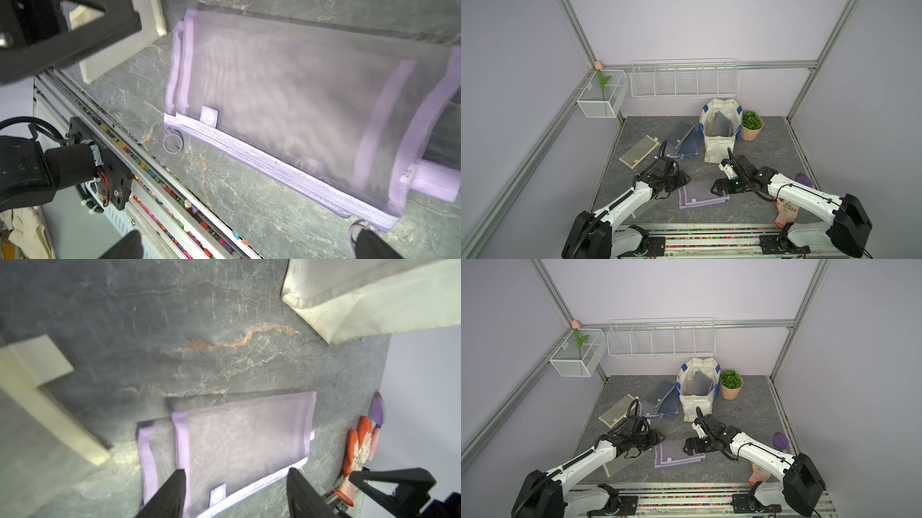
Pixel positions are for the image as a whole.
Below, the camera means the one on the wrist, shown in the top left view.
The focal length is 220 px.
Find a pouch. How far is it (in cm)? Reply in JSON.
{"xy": [290, 105], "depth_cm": 19.3}
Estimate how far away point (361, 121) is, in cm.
16.5
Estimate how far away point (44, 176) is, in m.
0.303
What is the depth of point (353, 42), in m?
0.163
